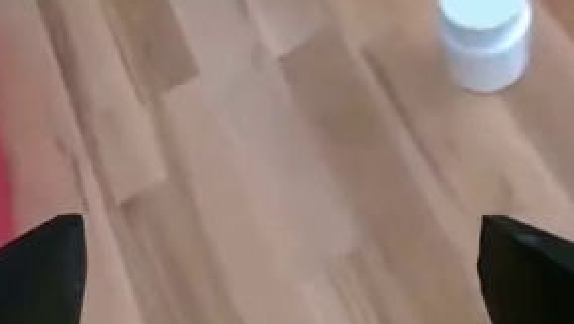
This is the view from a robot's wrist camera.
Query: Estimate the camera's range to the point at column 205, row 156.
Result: 37.7 cm
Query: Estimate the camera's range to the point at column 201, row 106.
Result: 38.6 cm
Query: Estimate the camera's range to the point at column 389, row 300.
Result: 32.7 cm
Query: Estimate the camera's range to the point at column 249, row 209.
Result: 36.1 cm
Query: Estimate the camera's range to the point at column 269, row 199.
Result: 35.8 cm
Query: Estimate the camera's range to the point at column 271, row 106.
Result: 37.3 cm
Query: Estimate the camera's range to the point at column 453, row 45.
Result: 30.0 cm
